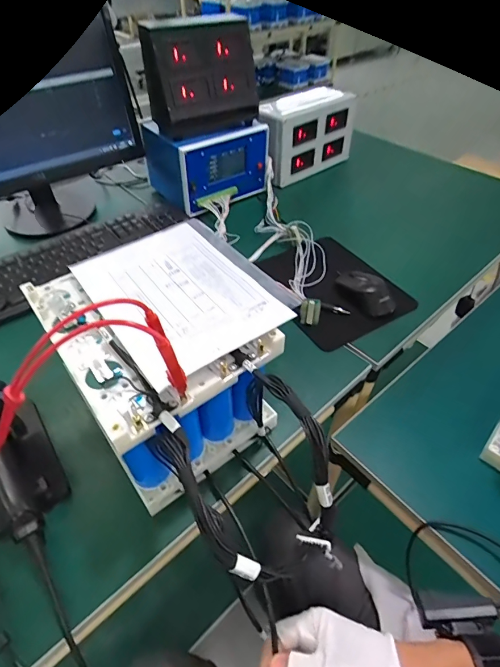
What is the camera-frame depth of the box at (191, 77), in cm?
69.2
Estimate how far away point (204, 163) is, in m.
0.746
